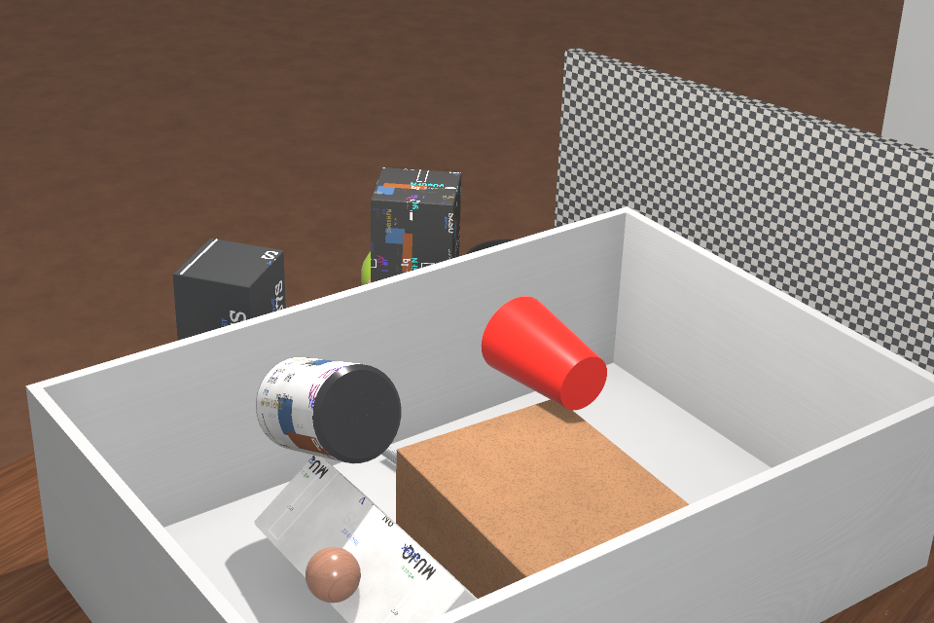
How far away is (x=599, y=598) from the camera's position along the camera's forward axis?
1007 mm

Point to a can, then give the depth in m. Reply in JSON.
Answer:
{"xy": [329, 409], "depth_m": 1.112}

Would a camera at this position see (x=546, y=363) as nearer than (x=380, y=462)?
Yes

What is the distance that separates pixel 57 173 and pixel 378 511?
2.635 m

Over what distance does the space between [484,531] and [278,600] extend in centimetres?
18.7

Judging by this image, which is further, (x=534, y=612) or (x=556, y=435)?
(x=556, y=435)

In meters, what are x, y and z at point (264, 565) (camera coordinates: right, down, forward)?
(-0.165, 0.206, 1.235)

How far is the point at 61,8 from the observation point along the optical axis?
463.6cm

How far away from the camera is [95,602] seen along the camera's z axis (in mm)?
1149

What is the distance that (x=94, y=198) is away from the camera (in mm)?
3455

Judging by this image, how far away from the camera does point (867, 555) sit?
119.6 centimetres

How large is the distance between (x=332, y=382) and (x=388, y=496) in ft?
0.775

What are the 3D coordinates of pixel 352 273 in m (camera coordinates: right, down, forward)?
(-0.238, -0.080, 3.169)

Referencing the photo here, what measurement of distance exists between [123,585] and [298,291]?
79.85 inches

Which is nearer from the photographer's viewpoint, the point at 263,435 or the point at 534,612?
the point at 534,612

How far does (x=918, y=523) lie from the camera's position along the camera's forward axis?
1224mm

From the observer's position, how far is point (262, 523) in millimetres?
1184

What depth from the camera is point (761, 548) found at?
1100 mm
